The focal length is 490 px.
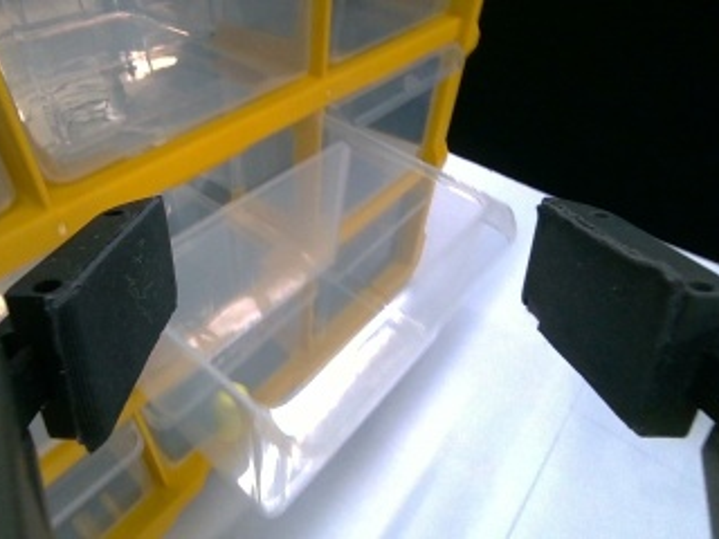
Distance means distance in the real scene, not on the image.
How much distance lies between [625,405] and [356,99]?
0.597 ft

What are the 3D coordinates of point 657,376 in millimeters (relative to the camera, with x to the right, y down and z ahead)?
(46, 17, 80)

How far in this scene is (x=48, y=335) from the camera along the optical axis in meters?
0.067

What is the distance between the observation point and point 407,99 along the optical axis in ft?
0.830

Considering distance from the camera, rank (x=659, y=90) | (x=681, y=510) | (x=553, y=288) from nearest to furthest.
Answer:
(x=553, y=288) → (x=681, y=510) → (x=659, y=90)

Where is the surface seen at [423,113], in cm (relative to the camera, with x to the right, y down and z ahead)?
(3.9, -9.7, 30.6)

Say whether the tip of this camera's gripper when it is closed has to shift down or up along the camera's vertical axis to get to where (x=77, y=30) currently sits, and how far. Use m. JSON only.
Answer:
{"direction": "up", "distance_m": 0.059}

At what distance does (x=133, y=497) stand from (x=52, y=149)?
0.648 ft

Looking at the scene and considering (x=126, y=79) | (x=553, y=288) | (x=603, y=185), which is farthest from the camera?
(x=603, y=185)

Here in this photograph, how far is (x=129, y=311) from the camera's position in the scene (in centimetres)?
8.4

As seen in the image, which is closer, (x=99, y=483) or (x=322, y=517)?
(x=99, y=483)

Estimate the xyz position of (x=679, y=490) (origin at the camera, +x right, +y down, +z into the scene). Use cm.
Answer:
(20.1, 14.0, 32.5)

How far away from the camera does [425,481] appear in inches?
11.96

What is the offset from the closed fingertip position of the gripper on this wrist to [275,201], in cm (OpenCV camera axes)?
(-2.9, -2.3, 8.5)

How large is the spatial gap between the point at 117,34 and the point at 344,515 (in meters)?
0.265

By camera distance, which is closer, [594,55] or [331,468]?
[331,468]

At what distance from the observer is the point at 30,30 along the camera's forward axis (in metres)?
0.113

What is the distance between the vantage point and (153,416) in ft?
0.715

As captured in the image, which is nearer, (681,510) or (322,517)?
(322,517)

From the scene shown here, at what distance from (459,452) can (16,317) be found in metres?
0.300

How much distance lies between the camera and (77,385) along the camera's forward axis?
0.071 m

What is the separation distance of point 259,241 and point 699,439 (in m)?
0.341

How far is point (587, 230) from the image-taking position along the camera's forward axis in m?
0.092

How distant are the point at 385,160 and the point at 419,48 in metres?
0.084

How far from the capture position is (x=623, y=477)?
1.068 feet

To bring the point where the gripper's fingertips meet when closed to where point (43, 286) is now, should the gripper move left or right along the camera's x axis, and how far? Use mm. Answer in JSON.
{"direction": "left", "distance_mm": 43}

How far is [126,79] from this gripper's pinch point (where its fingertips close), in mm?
88
